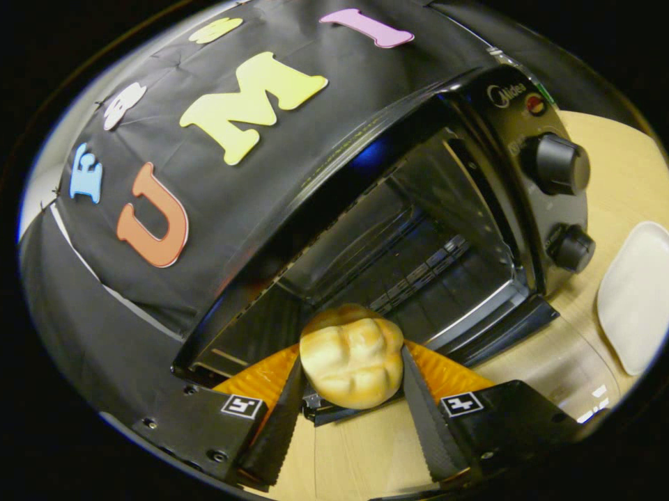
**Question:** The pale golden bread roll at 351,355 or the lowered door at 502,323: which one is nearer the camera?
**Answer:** pale golden bread roll

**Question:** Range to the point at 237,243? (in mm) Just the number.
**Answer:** 523

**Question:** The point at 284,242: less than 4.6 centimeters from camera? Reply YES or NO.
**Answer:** NO

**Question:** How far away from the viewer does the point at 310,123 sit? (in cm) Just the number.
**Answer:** 42.9

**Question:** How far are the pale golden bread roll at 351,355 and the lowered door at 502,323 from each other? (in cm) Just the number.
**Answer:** 14.2

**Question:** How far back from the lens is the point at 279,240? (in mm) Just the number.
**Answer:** 82

